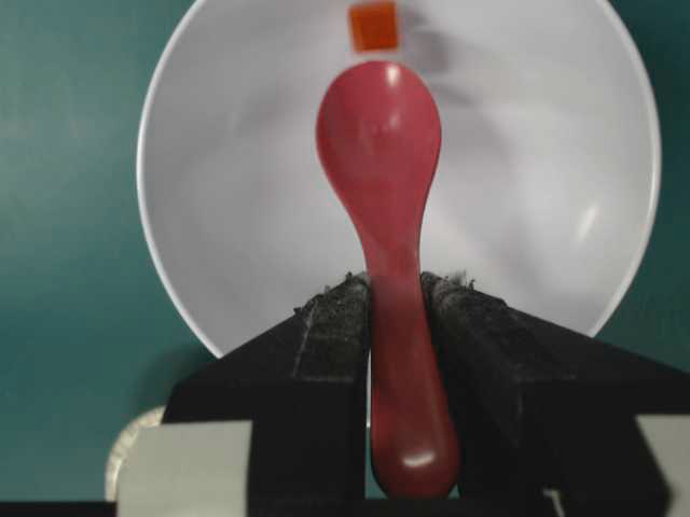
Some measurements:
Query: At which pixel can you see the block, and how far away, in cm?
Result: (374, 26), 24 cm
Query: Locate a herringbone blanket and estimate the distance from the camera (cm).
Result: There isn't a herringbone blanket in this view.
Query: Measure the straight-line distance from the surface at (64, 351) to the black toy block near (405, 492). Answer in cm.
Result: I'd need a view that shows the black toy block, and this one doesn't.
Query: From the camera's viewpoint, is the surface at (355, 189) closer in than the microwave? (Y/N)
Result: I don't see the microwave anywhere in the frame.
